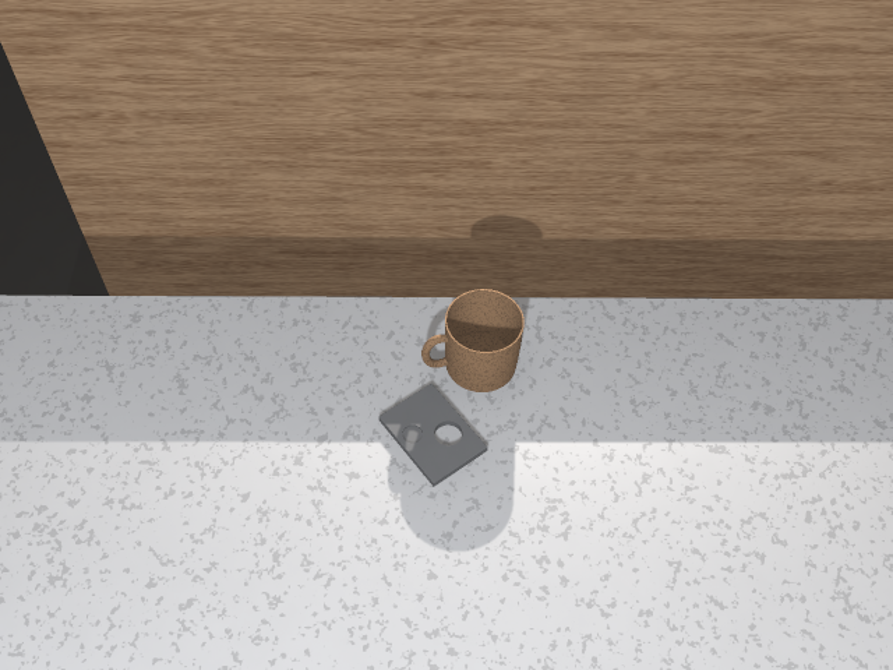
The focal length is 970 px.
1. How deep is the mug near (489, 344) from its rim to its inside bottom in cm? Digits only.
8.4
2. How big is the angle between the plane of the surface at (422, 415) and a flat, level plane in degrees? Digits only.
0
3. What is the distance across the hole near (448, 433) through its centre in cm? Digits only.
3.2
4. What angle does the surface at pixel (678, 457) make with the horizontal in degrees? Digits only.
0
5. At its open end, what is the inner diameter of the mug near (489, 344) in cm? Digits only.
8.7
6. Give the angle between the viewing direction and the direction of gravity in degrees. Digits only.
35
